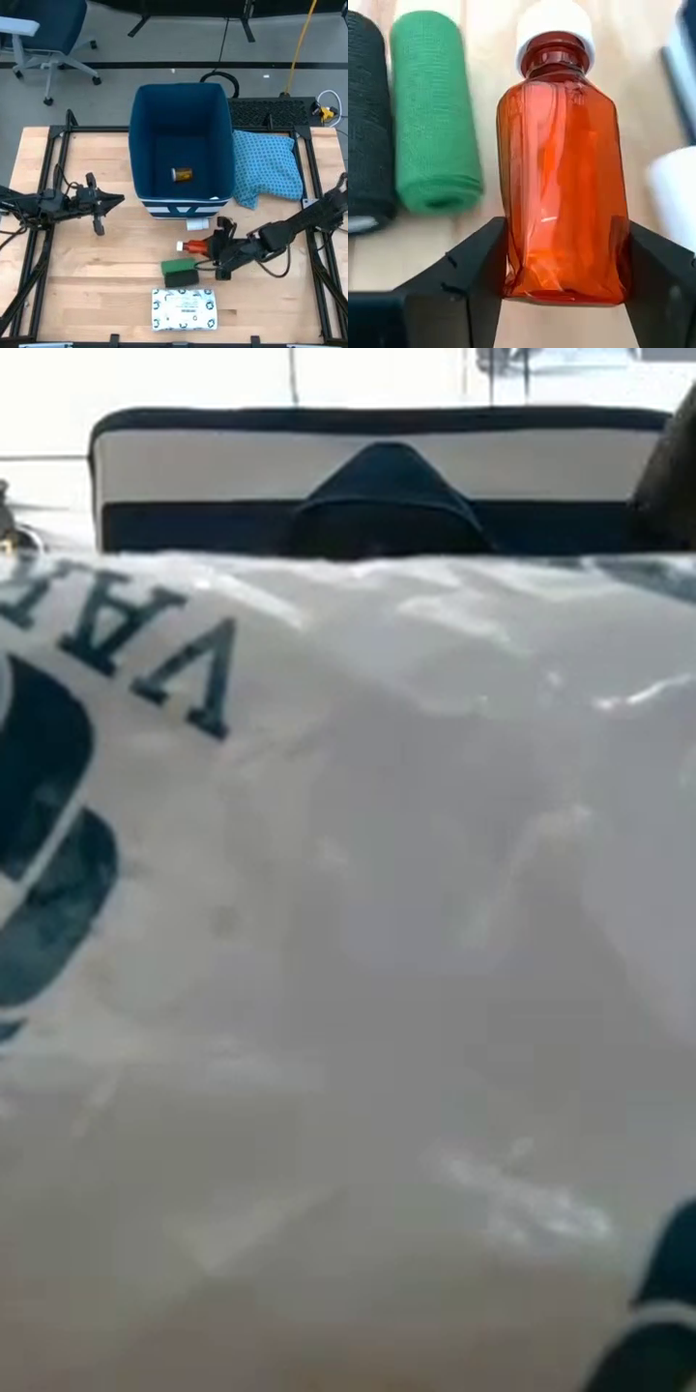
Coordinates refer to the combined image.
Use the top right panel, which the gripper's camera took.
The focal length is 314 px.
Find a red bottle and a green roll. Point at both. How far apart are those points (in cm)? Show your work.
Red bottle: pixel (562, 209), depth: about 8.9 cm
Green roll: pixel (434, 110), depth: about 14.8 cm
Offset in the image plane: about 6.7 cm
Depth offset = 14.8 - 8.9 = 5.9 cm
Straight-line distance = sqrt(offset in the image plane^2 + depth offset^2) = sqrt(6.7^2 + 5.9^2) = 8.9 cm
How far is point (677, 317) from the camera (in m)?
0.064
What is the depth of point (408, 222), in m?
0.159
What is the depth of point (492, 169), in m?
0.178
